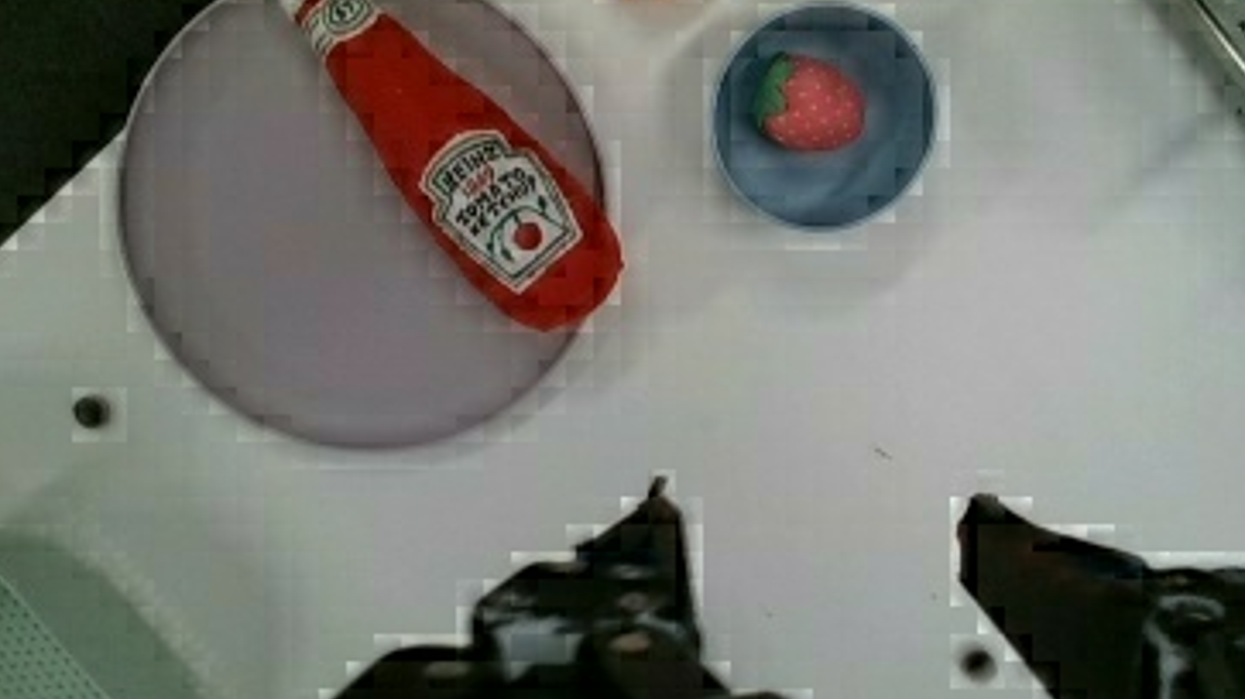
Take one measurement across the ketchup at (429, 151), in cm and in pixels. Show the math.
Actual span ≈ 6.0 cm
Endpoints: (397, 184), (486, 94)
Apparent span = √((486 - 397)² + (184 - 94)²) = 127 px
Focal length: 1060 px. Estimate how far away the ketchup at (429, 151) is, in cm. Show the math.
Distance from the camera = focal length × actual span / apparent span = 1060 × 6.0 / 127 = 50.1 cm
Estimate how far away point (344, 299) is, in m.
0.54
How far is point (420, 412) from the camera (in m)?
0.55
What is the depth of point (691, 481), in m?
0.55
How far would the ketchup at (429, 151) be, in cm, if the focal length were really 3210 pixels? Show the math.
Distance from the camera = focal length × actual span / apparent span = 3210 × 6.0 / 127 = 151.7 cm
